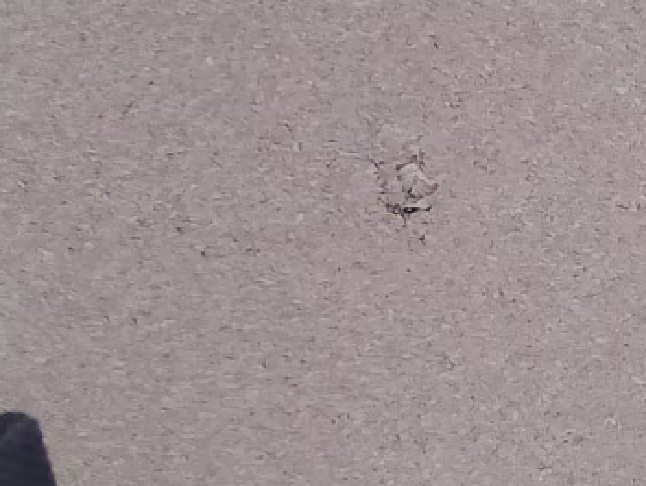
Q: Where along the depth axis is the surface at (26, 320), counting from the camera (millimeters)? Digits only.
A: 210
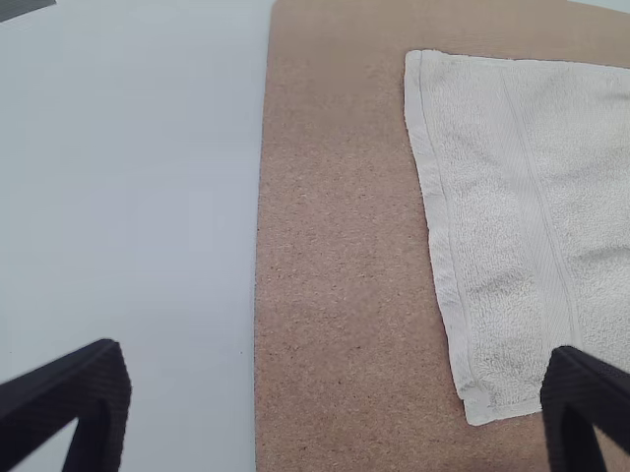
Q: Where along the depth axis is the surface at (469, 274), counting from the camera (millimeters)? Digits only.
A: 323
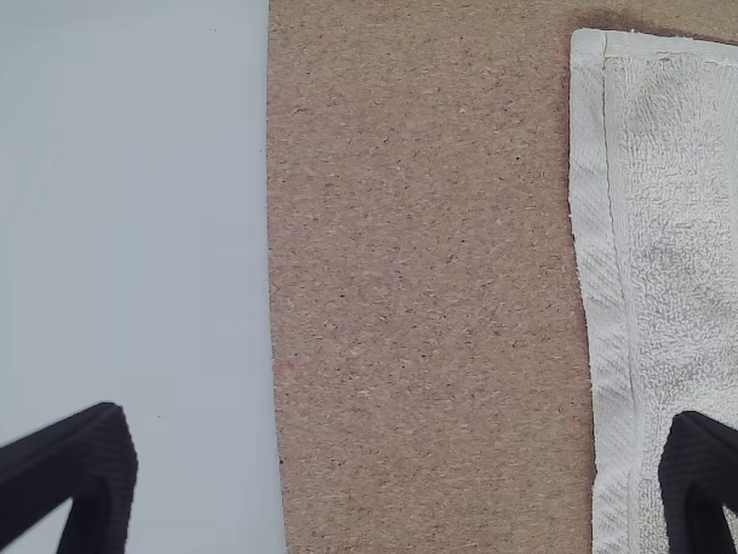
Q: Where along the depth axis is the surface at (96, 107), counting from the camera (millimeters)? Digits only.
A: 223
